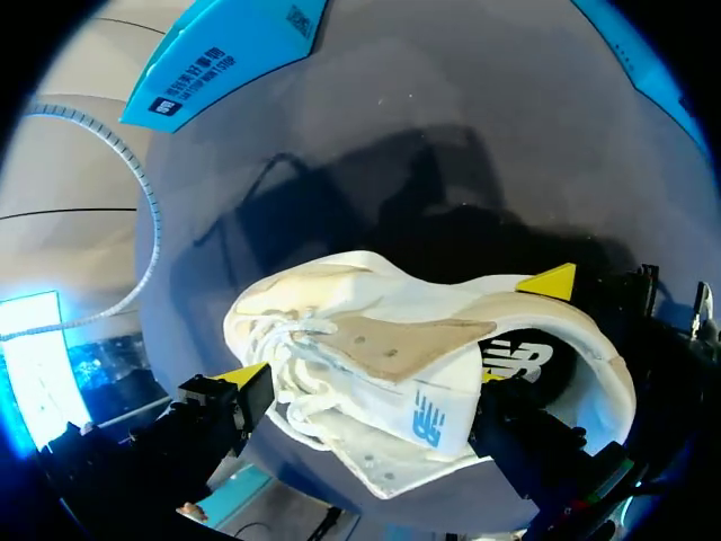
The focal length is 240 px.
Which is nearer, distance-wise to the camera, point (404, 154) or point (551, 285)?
point (551, 285)

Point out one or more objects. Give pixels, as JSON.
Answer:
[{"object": "shoe", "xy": [339, 428]}]

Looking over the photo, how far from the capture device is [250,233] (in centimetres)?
23.5

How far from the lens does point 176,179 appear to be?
30.5cm

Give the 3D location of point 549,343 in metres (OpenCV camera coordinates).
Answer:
(0.116, 0.041, 0.107)

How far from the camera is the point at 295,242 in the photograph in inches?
8.38

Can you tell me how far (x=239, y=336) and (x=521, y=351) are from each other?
19.8cm

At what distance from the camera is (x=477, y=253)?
6.15 inches

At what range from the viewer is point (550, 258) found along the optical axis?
134 millimetres

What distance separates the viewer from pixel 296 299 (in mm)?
148

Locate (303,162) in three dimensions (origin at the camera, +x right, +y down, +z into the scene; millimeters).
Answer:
(-52, -106, 202)

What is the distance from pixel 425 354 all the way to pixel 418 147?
0.157 m

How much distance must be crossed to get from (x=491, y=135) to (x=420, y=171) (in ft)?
0.221

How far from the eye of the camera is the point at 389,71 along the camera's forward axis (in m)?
0.160

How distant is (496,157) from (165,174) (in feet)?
1.770

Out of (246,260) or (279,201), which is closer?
(279,201)

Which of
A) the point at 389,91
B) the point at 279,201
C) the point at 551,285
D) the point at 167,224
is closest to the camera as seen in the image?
the point at 551,285

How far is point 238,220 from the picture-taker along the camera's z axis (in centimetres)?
24.2
